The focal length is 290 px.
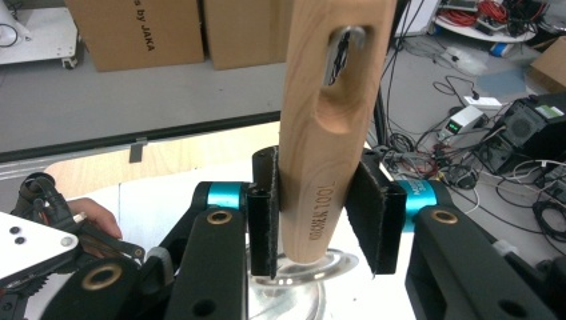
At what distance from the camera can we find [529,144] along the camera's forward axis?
48.69 inches

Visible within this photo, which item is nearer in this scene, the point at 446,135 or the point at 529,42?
the point at 446,135

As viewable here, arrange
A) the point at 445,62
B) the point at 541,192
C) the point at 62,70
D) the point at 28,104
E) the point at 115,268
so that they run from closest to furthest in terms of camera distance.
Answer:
the point at 115,268, the point at 541,192, the point at 28,104, the point at 62,70, the point at 445,62

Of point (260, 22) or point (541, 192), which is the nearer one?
point (541, 192)

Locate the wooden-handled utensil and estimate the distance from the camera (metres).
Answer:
[330,120], 0.081 metres

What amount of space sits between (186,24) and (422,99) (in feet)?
4.837

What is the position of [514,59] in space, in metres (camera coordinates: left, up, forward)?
(-1.768, 0.771, 2.184)

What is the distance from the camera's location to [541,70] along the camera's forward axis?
6.228 feet

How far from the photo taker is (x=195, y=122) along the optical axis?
4.990 ft

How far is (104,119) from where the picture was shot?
4.853 ft

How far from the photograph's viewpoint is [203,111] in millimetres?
1574

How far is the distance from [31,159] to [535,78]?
2944 mm

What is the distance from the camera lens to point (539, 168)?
4.319ft

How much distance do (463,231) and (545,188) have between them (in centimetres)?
171.3

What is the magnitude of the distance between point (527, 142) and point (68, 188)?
1591 mm

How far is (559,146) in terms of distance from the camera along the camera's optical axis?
1.266 m

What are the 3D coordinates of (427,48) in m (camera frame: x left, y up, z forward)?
(-1.106, 0.850, 2.182)

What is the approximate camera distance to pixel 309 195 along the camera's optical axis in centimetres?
9.5
